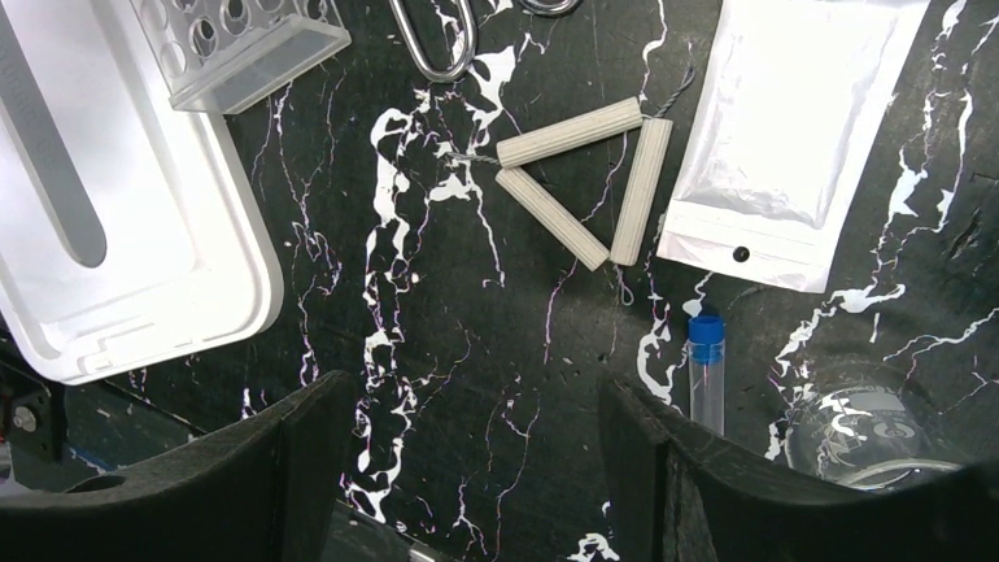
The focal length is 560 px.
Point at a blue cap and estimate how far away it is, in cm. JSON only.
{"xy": [705, 325], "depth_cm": 21.2}
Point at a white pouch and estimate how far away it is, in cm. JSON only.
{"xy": [808, 55], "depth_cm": 18.3}
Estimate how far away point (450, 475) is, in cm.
28.8
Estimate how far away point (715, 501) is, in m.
0.070
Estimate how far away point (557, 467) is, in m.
0.265
